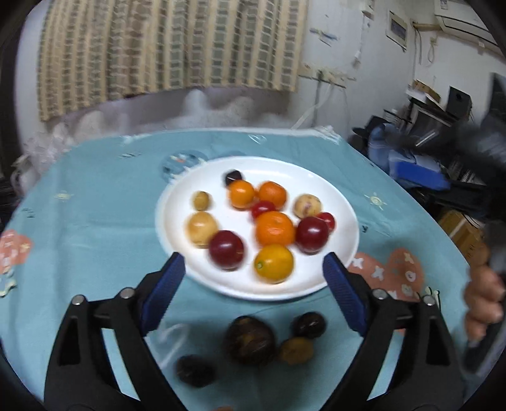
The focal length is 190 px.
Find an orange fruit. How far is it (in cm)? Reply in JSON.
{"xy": [274, 227], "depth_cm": 19.6}
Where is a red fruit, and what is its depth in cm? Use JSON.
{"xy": [311, 234], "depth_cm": 19.8}
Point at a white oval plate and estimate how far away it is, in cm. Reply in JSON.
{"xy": [174, 209], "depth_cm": 23.2}
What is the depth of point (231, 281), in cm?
17.4
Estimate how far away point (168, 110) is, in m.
0.84
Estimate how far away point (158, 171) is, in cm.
32.4
